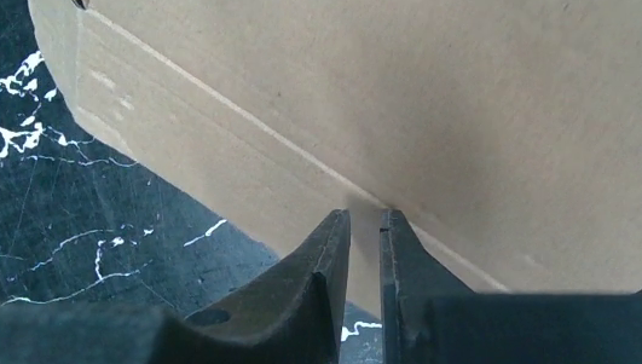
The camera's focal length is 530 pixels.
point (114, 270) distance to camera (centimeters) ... 21.9
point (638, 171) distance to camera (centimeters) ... 9.8
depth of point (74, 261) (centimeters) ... 22.3
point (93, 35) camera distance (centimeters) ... 16.6
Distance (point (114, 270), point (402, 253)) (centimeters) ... 15.0
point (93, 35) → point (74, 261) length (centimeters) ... 9.9
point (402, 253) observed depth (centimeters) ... 10.6
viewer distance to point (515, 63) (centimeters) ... 9.9
